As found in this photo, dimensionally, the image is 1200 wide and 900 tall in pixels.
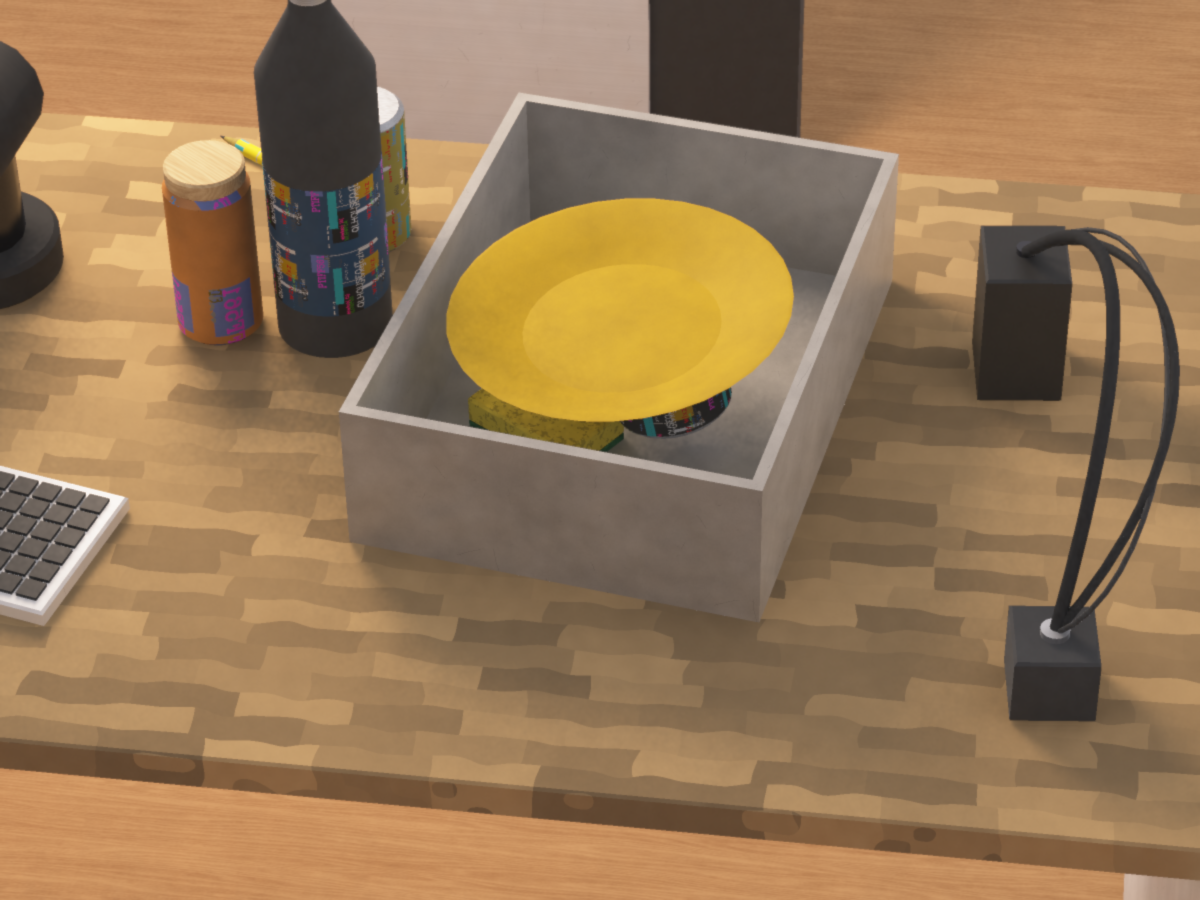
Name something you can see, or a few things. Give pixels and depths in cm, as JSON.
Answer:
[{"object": "plate", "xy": [619, 310], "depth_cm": 245.0}]

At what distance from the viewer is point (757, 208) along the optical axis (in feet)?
8.557

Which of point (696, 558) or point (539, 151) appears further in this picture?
point (539, 151)

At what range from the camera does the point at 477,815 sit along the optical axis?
3316 millimetres

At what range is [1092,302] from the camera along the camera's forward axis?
2.602 meters

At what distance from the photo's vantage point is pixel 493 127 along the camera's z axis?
4.122 m

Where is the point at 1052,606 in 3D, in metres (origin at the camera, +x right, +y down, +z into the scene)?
(0.302, 0.104, 2.265)

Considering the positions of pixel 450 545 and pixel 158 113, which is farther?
pixel 158 113

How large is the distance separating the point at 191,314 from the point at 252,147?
0.245m

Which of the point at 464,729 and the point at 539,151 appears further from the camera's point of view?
the point at 539,151

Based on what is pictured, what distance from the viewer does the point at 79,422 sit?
98.79 inches

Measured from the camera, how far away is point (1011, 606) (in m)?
2.266

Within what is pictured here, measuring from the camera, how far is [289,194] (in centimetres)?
247.1

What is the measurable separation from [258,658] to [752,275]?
1.492 ft

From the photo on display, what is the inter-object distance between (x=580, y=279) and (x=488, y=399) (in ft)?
0.363

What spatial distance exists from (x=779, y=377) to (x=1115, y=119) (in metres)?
1.776

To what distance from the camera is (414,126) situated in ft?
13.576

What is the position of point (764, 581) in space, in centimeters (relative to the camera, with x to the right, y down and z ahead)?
(11.3, 9.0, 232.6)
